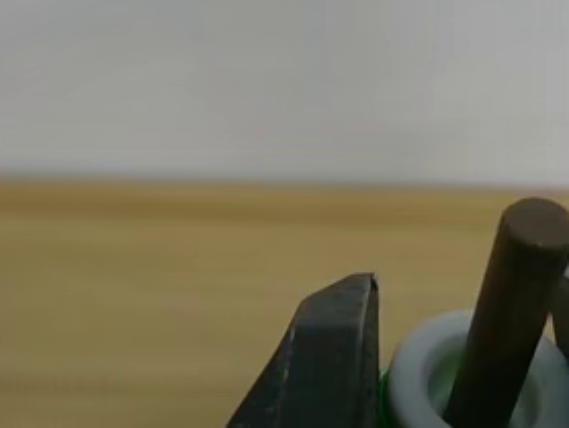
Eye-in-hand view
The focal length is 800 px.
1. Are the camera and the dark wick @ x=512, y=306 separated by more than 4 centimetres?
Yes.
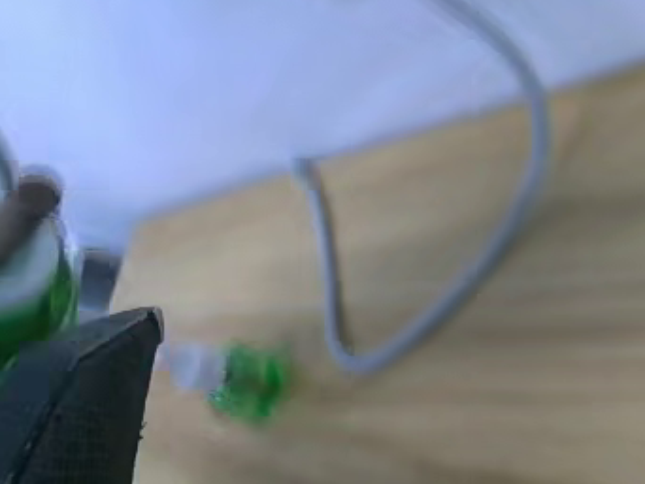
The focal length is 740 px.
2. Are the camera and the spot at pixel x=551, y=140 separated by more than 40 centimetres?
No.
